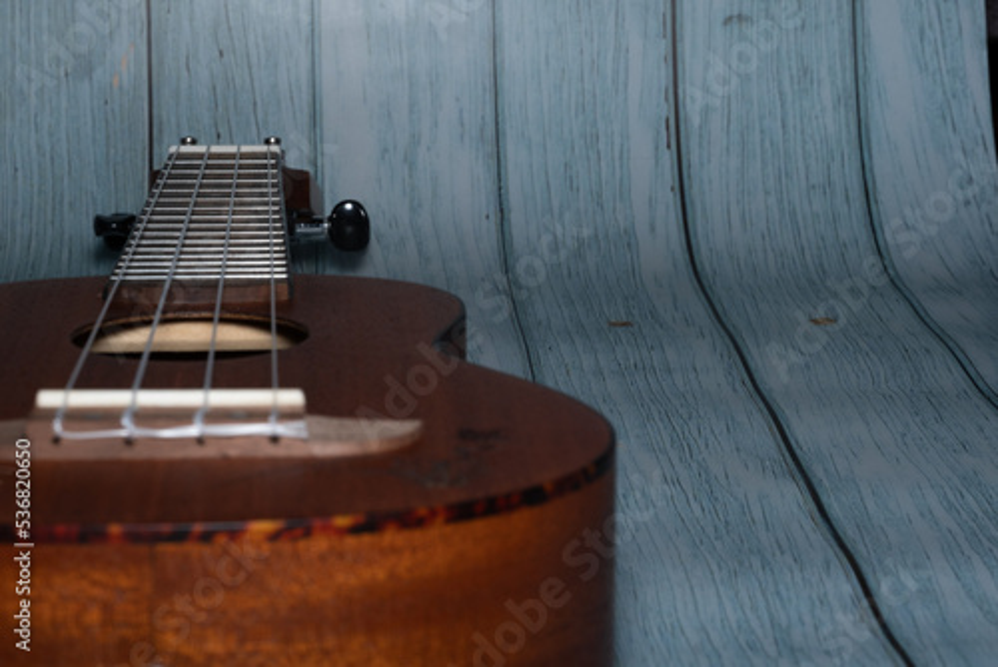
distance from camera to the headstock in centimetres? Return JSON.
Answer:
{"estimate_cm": 66.9}
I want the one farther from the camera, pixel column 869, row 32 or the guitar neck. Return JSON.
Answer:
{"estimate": "pixel column 869, row 32"}
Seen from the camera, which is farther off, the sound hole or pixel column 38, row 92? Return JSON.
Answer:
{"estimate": "pixel column 38, row 92"}
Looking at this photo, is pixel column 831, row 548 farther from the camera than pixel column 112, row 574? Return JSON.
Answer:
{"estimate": true}
